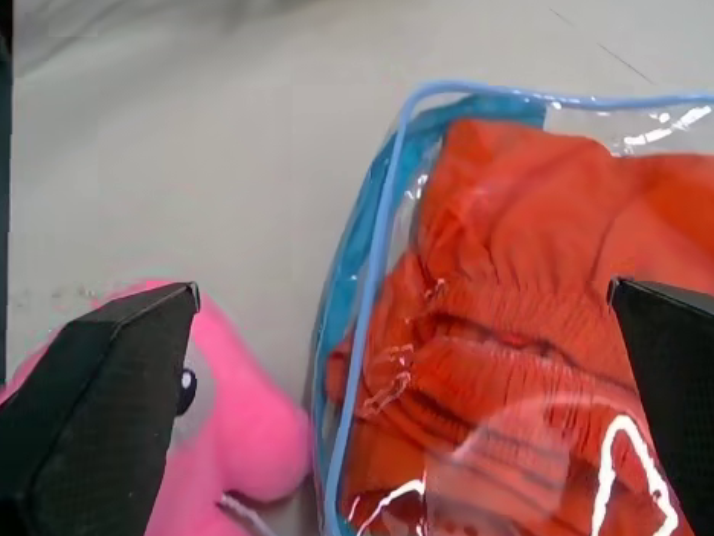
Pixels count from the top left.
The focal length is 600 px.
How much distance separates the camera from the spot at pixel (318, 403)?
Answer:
About 20.8cm.
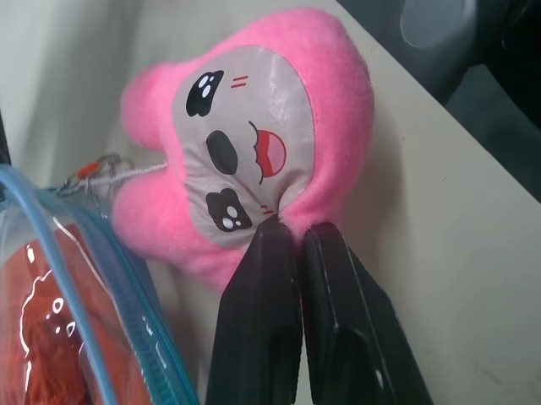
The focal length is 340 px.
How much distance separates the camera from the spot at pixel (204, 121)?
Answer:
About 10.2cm.
